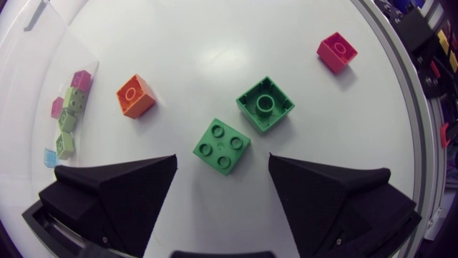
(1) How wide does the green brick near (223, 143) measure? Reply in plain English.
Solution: The estimated width of the green brick near (223, 143) is 3.1 cm.
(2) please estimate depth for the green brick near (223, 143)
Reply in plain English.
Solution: The distance between the lens and the green brick near (223, 143) is 11.5 cm.
